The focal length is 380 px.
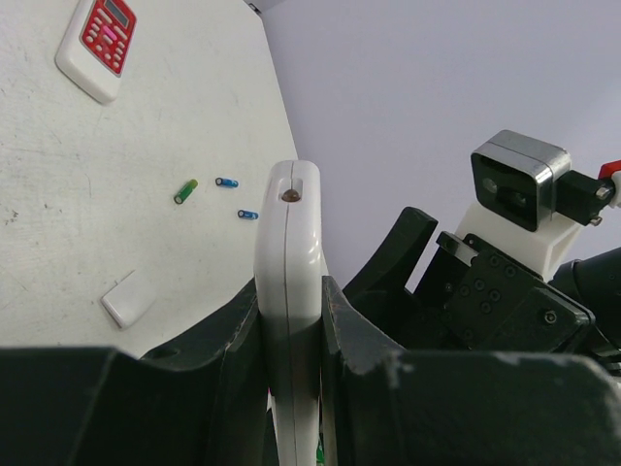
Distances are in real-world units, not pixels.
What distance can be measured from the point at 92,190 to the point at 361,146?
613 mm

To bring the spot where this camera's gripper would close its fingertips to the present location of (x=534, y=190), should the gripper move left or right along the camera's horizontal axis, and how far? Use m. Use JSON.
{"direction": "right", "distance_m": 0.110}

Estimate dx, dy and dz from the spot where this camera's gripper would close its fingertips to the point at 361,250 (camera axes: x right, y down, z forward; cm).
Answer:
(12.3, 1.3, 70.2)

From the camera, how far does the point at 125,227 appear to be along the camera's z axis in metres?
0.34

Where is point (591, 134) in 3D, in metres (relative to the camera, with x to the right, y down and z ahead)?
(0.517, -0.188, 0.689)

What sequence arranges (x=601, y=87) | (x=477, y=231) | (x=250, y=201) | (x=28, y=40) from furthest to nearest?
(x=601, y=87) → (x=250, y=201) → (x=28, y=40) → (x=477, y=231)

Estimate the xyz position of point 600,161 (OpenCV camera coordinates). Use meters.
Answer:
(0.532, -0.138, 0.687)

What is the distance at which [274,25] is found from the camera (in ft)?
2.87

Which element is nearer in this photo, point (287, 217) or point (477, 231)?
point (287, 217)

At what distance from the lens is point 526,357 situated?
0.03 meters

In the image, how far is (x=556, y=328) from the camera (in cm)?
16.6

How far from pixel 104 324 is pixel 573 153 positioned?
798mm

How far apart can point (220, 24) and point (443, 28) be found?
43.8cm

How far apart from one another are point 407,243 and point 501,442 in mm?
203

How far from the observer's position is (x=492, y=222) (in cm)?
21.2

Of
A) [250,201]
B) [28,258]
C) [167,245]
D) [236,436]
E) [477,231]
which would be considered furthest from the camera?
[250,201]

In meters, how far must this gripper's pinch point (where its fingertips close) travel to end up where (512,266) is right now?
0.12

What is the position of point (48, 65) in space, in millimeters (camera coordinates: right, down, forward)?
(-213, -140, 308)

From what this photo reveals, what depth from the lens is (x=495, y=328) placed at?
19.3cm

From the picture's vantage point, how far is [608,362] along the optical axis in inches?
9.27

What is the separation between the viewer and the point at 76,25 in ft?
1.08

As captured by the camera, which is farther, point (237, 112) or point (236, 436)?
point (237, 112)

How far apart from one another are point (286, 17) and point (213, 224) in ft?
2.05

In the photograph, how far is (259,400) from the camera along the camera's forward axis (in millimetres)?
93

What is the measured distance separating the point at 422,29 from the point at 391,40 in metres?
0.06

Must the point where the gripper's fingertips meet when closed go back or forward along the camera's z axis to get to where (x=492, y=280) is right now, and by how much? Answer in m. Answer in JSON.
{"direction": "forward", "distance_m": 0.053}

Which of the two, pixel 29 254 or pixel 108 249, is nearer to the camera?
pixel 29 254
